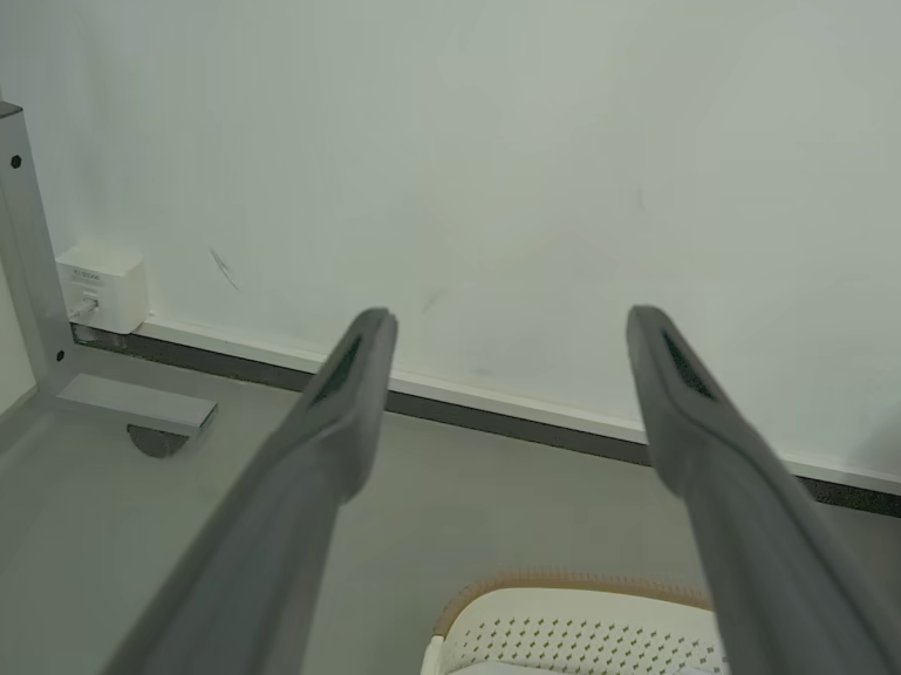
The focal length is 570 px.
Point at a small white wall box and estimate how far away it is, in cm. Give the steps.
Pixel: (103, 285)
Edges: (103, 245), (103, 329)
Apparent span = 329 − 245 = 84 px
Physical span ≈ 10.8 cm
Depth = focal length × physical span ÷ apparent span = 570 × 10.8 ÷ 84 = 73.3 cm
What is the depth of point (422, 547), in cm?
64.2
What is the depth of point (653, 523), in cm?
73.1
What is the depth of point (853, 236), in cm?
62.0
